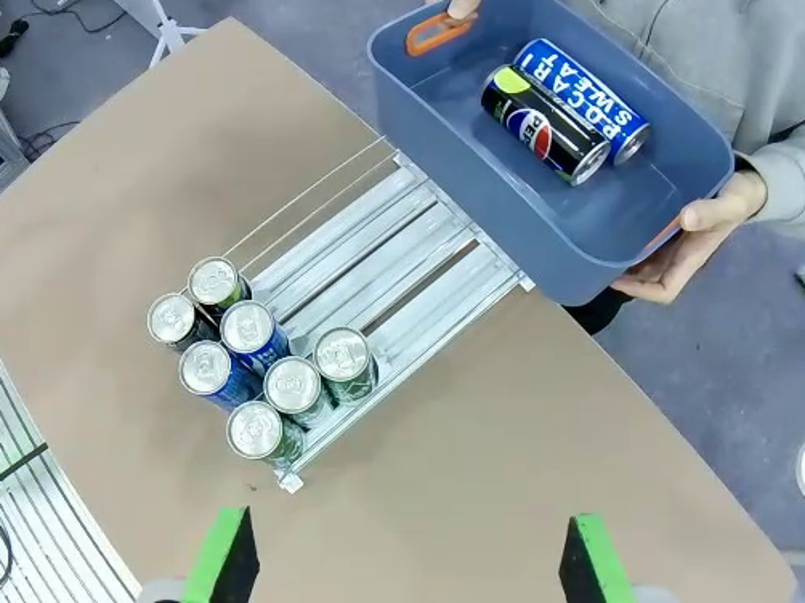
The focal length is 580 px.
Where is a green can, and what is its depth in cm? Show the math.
Location: (345, 361)
Edge pixels: (325, 376), (371, 353)
Apparent size = √((371 - 325)² + (376 - 353)²) = 51 px
Physical size ≈ 4.6 cm
Distance = focal length × physical size / apparent size = 580 × 4.6 / 51 = 52.3 cm
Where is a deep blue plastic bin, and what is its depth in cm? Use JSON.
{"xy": [555, 238], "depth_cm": 38.4}
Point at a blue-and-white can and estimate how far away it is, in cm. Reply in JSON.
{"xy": [578, 89], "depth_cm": 44.7}
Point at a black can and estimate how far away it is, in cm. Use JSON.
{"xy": [558, 137], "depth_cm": 43.7}
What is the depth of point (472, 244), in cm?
69.0
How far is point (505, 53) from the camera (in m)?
0.502
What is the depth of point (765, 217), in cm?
40.7
